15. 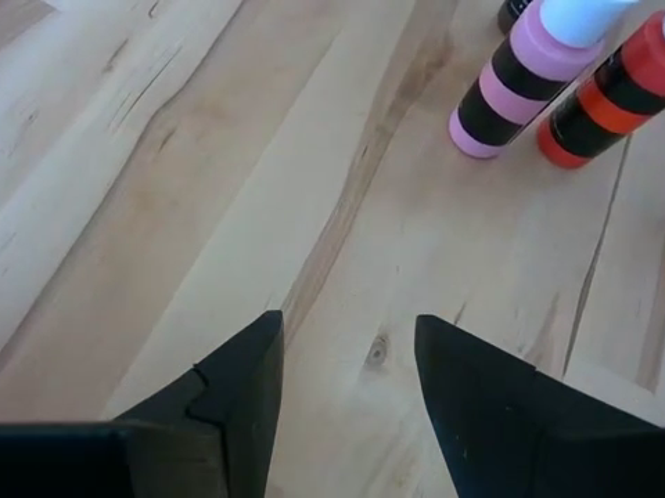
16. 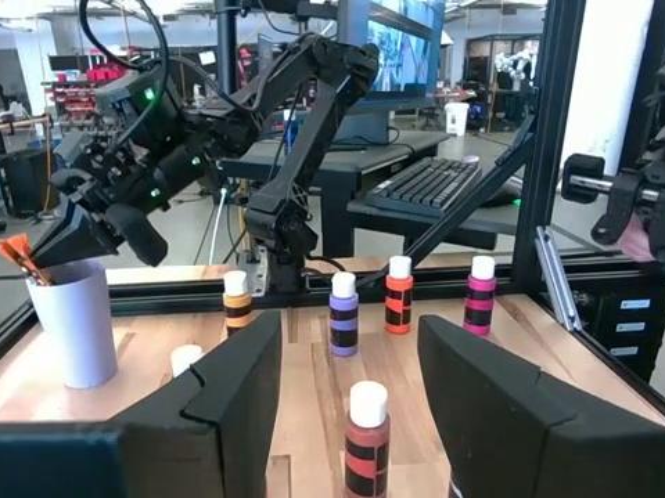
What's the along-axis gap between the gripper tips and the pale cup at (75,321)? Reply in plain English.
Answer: 0.310 m from the fingertips.
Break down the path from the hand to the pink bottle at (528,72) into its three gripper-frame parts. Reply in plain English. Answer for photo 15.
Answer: You'd move 0.077 m to the right, 0.063 m up and 0.096 m forward.
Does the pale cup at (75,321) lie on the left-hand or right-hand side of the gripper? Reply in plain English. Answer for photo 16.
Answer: The pale cup at (75,321)? left.
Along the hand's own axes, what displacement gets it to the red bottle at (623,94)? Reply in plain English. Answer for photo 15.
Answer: Estimate: 0.125 m to the right, 0.054 m up and 0.107 m forward.
